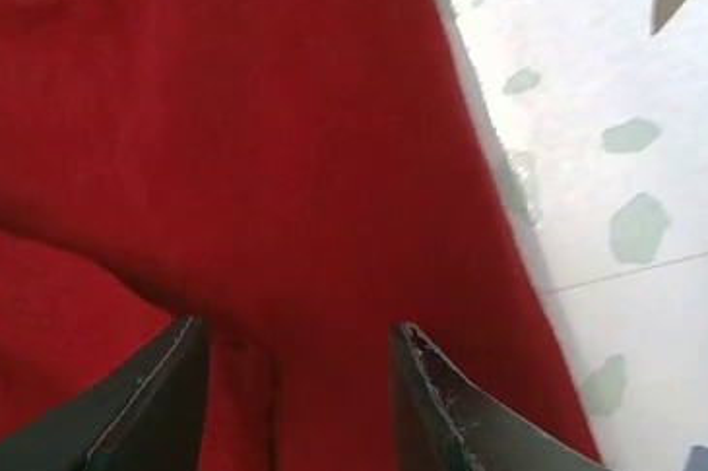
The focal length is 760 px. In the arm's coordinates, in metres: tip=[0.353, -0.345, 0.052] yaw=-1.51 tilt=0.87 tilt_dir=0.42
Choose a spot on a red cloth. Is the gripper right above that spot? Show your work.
Red cloth: at (78, 49)
Spot straight below the gripper: (354, 310)
Error right in the image ~ -0.077 m
Error up in the image ~ 0.065 m
Image right, in the arm's axes = (cos(yaw), sin(yaw)) = (cos(-1.51), sin(-1.51)) = (0.061, -0.998)
Image up, in the arm's axes = (-sin(yaw), cos(yaw)) = (0.998, 0.061)
Move = error right * image right + error up * image up = -0.077 * (0.061, -0.998) + 0.065 * (0.998, 0.061) = (0.060, 0.081) m
Target = tip + move = (0.353, -0.345) + (0.060, 0.081) = (0.413, -0.264) m
Length of the move = sqrt(0.060**2 + 0.081**2) = 0.101 m
Lined up (within 0.02 m)? 0.101 >= 0.02, so no
